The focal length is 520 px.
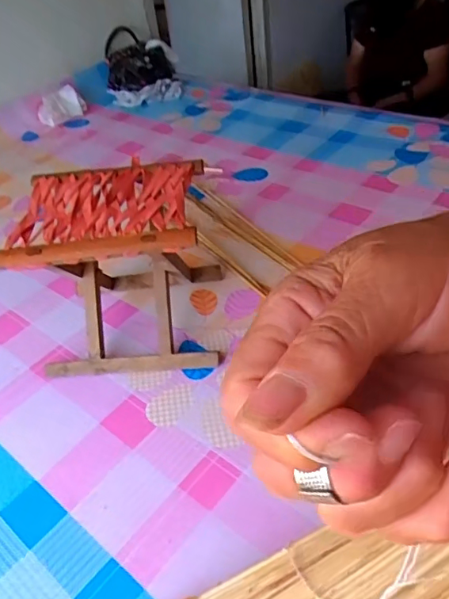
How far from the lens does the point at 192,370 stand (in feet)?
2.708

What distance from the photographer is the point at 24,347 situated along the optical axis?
2.995 feet

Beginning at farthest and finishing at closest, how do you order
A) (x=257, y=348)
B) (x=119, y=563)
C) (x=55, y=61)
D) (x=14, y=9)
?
(x=55, y=61) → (x=14, y=9) → (x=119, y=563) → (x=257, y=348)

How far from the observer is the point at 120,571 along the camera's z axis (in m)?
0.622

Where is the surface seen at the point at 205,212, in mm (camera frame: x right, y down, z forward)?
(-42, -189, 1133)

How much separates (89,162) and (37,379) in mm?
836

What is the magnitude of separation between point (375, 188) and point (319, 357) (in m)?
1.044

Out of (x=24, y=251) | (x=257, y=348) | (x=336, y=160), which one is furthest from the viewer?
(x=336, y=160)

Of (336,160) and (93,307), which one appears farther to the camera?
(336,160)

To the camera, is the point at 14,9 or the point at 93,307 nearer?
the point at 93,307

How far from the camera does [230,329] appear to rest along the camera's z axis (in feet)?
2.904

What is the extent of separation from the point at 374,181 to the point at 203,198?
1.230ft

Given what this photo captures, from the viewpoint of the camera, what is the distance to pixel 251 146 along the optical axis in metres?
1.315

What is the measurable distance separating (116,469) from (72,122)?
3.705 ft

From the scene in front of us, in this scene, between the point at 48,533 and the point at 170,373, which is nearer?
the point at 48,533

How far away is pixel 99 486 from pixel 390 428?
650mm

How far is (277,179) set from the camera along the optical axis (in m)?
1.198

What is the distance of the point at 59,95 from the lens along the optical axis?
5.163ft

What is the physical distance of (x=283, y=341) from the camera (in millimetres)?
153

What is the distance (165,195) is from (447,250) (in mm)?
655

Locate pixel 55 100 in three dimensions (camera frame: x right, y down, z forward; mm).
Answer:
(-514, -604, 1560)

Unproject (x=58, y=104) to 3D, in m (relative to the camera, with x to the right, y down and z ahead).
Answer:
(-0.506, -0.594, 1.566)

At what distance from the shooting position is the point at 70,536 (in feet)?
2.161
